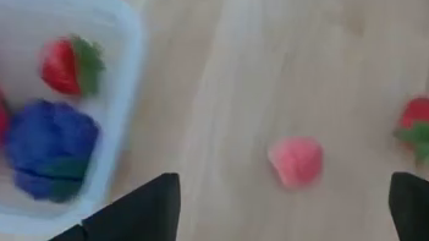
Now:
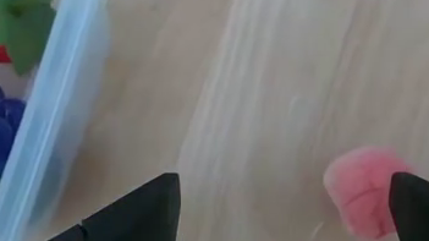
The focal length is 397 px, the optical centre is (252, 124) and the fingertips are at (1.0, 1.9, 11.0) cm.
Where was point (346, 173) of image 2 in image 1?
[281, 151]
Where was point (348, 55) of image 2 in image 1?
[281, 83]
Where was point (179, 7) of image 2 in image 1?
[177, 54]
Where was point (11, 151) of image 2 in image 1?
[95, 145]
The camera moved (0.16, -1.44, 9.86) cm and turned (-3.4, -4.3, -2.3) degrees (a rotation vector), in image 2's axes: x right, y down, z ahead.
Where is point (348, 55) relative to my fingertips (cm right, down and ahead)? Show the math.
In image 1: (281, 83)
Lens distortion: small
With the camera's turn undone = (281, 83) rotated by (3.4, 4.3, 2.3) degrees = (314, 60)
Disparity in x = 314 - 348 = -34 px
Pixels from centre = 314 - 252 = 62 px
Depth = (focal length * move right - pixels from centre * move ahead) / disparity = (397 * 0.16 - 62 * 9.86) / (-34) = (63.52 - 611.32) / (-34) = -547.8 / (-34) = 16.1 cm
Right of the camera = (x - centre x) * depth / focal length = (348 - 252) * 16.1 / 397 = 3.9 cm
Down from the camera = (y - centre y) * depth / focal length = (55 - 124) * 16.1 / 397 = -2.8 cm
From the fingertips = (right, down, depth) - fingertips = (3.9, -2.8, 16.1) - (1.0, 1.9, 11.0) = (2.9, -4.7, 5.1) cm
Is that point where the fingertips would close? no
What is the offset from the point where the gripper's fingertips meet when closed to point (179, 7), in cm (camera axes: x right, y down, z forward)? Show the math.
In image 1: (177, 54)
Lens distortion: small
With the camera's turn undone = (177, 54) rotated by (3.4, 4.3, 2.3) degrees = (210, 28)
Disparity in x = 210 - 179 = 31 px
Pixels from centre = 210 - 252 = -42 px
Depth = (focal length * move right - pixels from centre * move ahead) / disparity = (397 * 0.16 - (-42) * 9.86) / 31 = (63.52 - (-414.12)) / 31 = 477.64 / 31 = 15.4 cm
Right of the camera = (x - centre x) * depth / focal length = (179 - 252) * 15.4 / 397 = -2.8 cm
Down from the camera = (y - centre y) * depth / focal length = (7 - 124) * 15.4 / 397 = -4.5 cm
From the fingertips = (right, down, depth) - fingertips = (-2.8, -4.5, 15.4) - (1.0, 1.9, 11.0) = (-3.8, -6.4, 4.4) cm
Is that point where the fingertips would close? no
